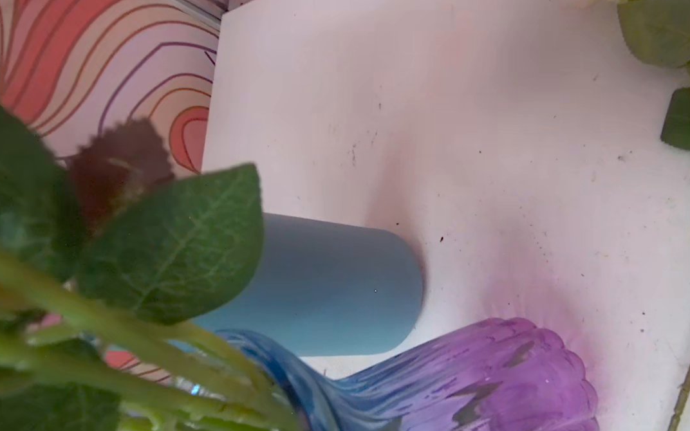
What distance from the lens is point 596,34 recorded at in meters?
0.279

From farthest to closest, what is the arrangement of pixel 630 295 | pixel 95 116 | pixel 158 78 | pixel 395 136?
pixel 158 78
pixel 95 116
pixel 395 136
pixel 630 295

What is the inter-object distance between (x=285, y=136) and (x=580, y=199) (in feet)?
1.139

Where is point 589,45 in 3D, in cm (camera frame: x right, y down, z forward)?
(16.8, -10.8, 28.2)

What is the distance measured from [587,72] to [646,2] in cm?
5.4

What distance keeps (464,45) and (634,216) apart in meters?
0.192

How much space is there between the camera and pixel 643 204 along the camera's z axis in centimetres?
23.9

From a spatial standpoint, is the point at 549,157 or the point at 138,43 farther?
the point at 138,43

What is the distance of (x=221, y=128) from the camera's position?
2.087ft

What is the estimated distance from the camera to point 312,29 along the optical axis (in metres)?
0.519

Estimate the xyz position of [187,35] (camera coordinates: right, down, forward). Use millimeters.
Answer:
(-227, -248, 714)

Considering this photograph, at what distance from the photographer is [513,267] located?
0.294 m

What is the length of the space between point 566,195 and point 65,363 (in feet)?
0.918

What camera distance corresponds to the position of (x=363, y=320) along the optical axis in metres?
0.299

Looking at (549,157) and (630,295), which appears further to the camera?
(549,157)

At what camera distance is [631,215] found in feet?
0.798

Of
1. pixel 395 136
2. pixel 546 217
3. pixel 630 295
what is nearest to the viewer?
pixel 630 295

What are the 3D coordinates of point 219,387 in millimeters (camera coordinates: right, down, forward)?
(-28, 37, 101)

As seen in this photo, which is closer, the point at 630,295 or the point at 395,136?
the point at 630,295

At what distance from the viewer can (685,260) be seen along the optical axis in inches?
8.62

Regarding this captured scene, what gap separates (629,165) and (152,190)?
0.270 metres

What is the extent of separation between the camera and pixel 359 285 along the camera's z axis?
0.293m

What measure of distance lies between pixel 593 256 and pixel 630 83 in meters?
0.107
